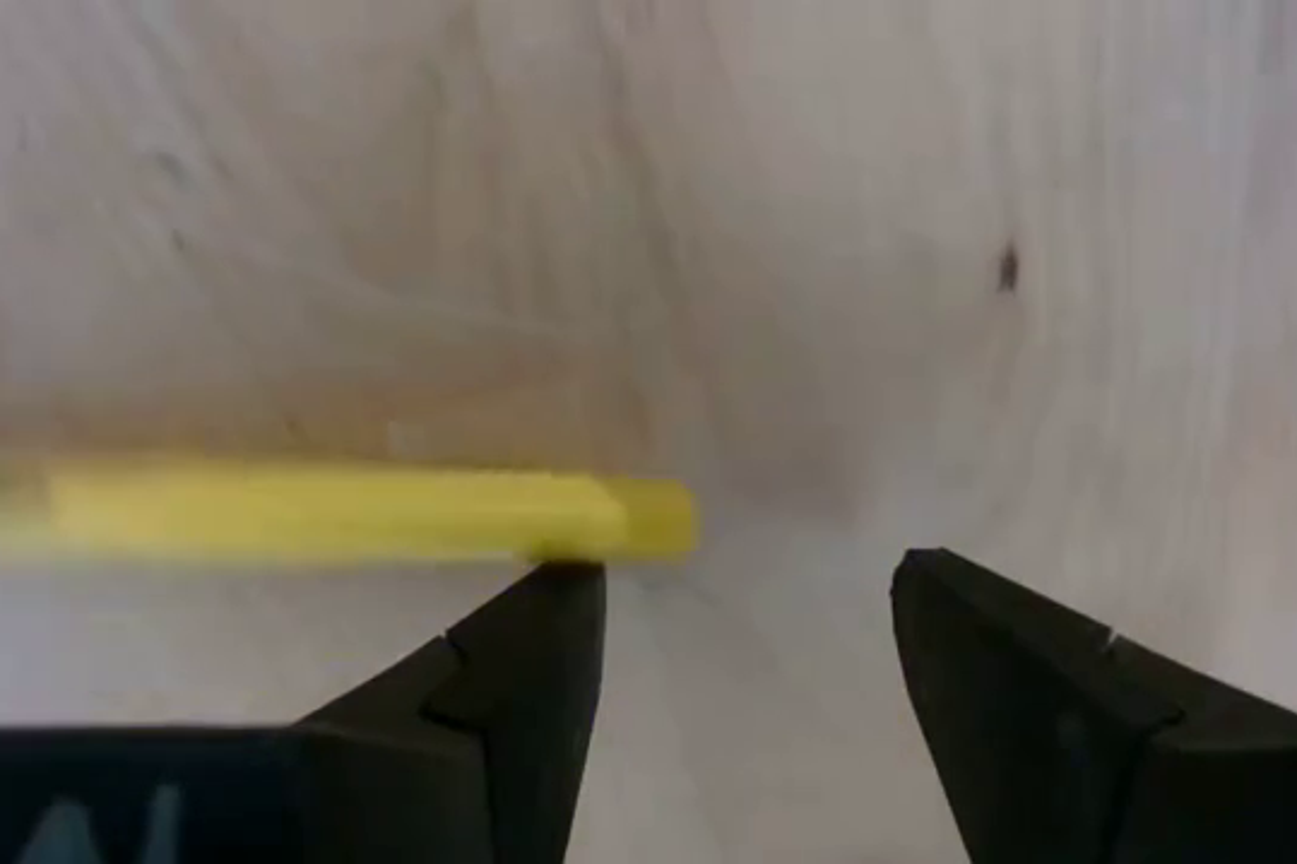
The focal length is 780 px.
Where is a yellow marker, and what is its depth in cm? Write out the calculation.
Position in the image: (145, 506)
Endpoints: (294, 559), (297, 462)
Size in pixels = √((297 − 294)² + (559 − 462)²) = 97 px
Actual size ≈ 1.2 cm
Depth = focal length × actual size / size in pixels = 780 × 1.2 / 97 = 9.6 cm
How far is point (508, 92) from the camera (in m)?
0.09
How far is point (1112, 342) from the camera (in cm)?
11.6
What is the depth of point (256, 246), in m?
0.09
